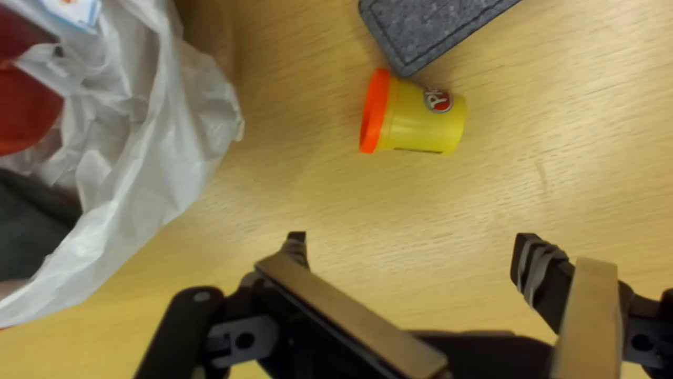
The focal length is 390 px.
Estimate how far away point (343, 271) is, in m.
0.340
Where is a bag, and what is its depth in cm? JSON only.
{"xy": [134, 145], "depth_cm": 20.9}
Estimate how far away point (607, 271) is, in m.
0.117
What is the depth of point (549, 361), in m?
0.078
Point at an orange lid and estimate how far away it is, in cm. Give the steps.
Position in the image: (377, 92)
Opposite edges: (366, 152), (382, 68)
Size in pixels = sqrt((382 - 366)**2 + (152 - 68)**2) = 86 px
Real size ~ 5.0 cm
Distance = focal length * real size / size in pixels = 390 * 5.0 / 86 = 22.7 cm
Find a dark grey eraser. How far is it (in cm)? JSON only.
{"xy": [419, 28], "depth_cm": 20.8}
